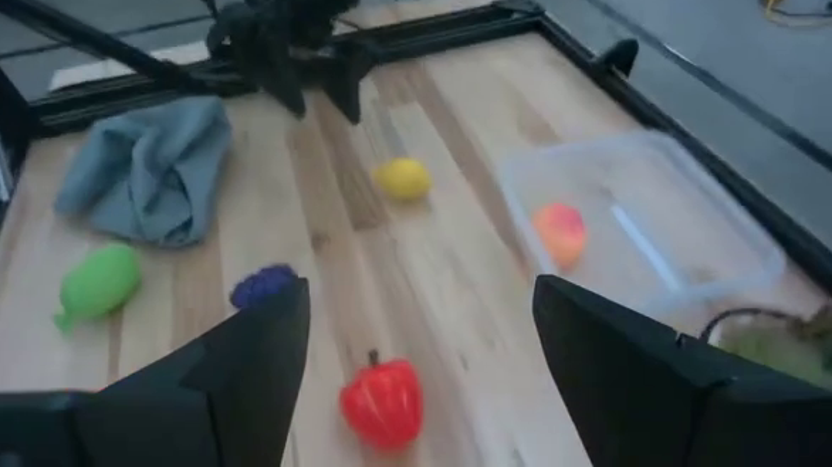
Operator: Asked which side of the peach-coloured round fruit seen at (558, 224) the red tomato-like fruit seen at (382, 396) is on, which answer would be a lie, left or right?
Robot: right
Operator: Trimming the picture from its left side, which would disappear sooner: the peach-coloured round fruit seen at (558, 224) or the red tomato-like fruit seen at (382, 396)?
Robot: the red tomato-like fruit
